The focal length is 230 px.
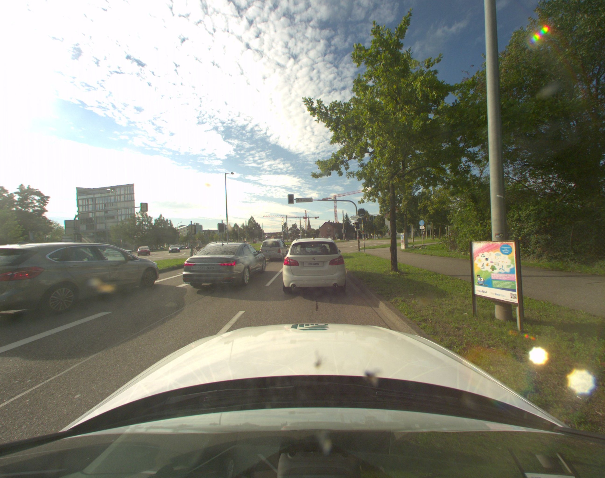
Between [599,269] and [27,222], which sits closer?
[599,269]

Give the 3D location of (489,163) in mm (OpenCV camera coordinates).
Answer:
(2869, -1140, 3552)

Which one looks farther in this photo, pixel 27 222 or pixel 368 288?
pixel 27 222

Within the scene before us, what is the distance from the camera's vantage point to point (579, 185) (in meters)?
7.29

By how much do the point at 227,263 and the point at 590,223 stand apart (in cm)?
1081

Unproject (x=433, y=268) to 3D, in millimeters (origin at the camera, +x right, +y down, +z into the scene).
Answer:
(5034, 1185, 8975)

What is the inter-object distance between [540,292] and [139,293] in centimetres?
1024

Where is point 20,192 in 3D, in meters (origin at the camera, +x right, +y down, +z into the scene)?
(-62.16, -9.67, 49.16)

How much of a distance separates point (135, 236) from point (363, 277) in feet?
265

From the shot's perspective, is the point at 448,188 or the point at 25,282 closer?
the point at 25,282

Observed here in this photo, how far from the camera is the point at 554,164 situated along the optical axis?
7.22 meters

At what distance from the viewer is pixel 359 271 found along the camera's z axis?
8.86 meters

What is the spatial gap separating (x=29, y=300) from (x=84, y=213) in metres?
26.6

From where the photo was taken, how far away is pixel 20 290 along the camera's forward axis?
4.36 meters

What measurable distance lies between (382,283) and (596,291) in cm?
416

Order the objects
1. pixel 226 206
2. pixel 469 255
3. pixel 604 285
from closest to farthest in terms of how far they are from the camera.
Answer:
pixel 469 255
pixel 604 285
pixel 226 206

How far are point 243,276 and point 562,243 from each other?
10.3m

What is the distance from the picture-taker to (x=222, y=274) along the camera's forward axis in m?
6.67

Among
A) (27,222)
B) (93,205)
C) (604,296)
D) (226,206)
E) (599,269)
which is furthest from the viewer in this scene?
(27,222)

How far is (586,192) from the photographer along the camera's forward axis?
23.4 feet

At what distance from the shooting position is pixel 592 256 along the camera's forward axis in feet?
21.5

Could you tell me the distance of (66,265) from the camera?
16.7 ft

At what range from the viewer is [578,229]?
6.97 meters
